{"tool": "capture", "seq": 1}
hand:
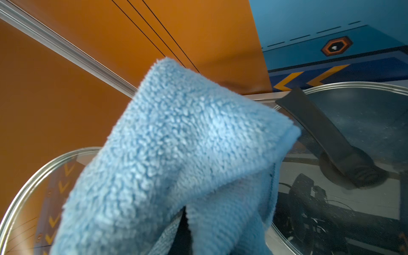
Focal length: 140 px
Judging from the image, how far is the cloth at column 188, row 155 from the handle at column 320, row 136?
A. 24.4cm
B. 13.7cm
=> A.
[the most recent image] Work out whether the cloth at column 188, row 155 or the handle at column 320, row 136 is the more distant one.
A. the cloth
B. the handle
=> B.
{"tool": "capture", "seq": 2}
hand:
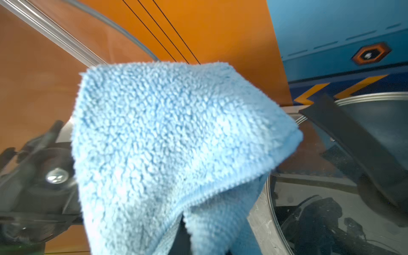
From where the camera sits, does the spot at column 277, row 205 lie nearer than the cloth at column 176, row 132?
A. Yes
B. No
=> B.
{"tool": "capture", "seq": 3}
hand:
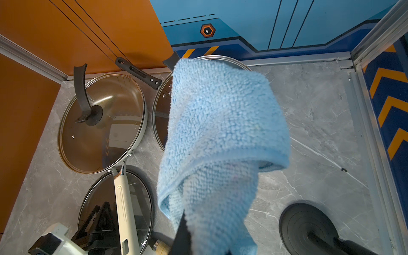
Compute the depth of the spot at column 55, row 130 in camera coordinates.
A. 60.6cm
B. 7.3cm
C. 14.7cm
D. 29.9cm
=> A.
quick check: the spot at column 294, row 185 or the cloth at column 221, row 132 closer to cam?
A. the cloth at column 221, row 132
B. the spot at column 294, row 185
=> A.
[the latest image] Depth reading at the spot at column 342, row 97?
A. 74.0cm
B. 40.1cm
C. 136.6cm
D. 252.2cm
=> B.
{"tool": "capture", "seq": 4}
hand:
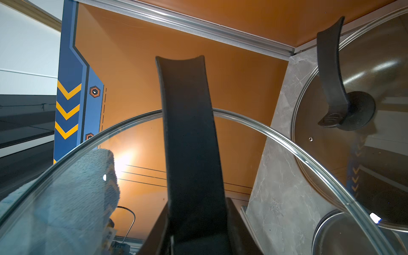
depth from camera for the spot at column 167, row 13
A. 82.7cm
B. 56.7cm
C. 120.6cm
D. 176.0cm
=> B.
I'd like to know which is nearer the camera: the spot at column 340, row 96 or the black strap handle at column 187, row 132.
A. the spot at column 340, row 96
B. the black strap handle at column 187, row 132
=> B.
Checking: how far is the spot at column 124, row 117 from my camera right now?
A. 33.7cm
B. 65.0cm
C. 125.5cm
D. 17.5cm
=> B.
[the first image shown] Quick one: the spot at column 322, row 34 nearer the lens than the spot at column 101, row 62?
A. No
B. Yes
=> B.
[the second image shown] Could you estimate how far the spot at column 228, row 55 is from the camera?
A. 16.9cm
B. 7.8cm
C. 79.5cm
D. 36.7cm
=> D.
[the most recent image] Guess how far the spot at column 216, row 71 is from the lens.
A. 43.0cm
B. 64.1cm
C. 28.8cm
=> B.
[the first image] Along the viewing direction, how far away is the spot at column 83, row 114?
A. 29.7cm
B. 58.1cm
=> B.
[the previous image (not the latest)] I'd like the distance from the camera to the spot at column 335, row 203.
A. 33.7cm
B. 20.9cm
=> A.
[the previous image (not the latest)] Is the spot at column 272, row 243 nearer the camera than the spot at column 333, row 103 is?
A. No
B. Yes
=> B.
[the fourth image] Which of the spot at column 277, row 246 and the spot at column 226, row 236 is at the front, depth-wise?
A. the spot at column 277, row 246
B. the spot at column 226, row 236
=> B.
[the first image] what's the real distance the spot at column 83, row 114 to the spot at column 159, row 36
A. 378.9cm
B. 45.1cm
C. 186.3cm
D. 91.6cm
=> B.
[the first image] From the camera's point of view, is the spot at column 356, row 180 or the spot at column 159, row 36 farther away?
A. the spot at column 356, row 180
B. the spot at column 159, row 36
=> B.
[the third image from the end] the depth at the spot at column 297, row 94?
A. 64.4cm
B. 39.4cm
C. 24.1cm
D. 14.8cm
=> B.
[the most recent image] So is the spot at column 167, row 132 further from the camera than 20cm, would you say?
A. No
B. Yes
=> A.
